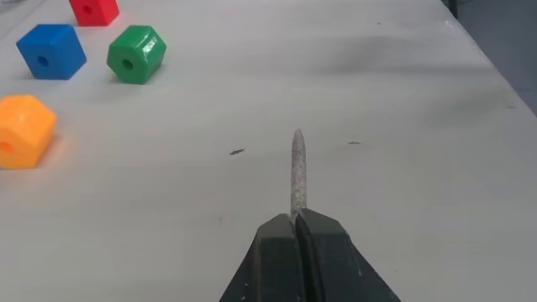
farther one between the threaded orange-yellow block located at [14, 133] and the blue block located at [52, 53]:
the blue block
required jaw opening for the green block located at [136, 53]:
4 cm
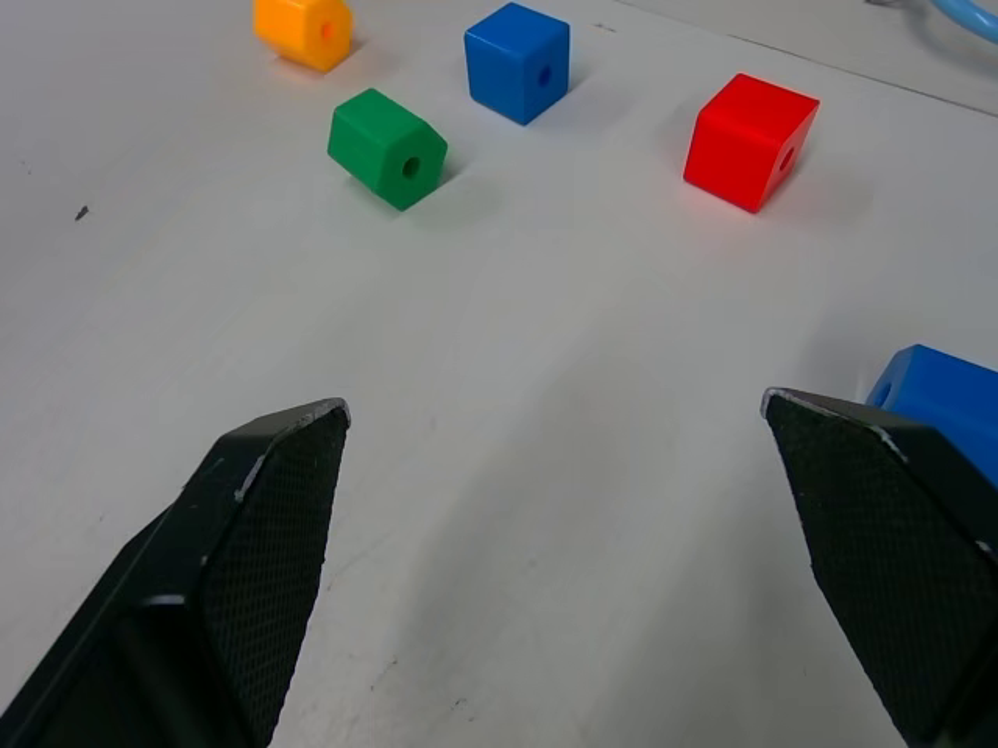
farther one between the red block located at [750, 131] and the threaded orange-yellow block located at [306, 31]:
the threaded orange-yellow block
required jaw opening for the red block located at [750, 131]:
4 cm
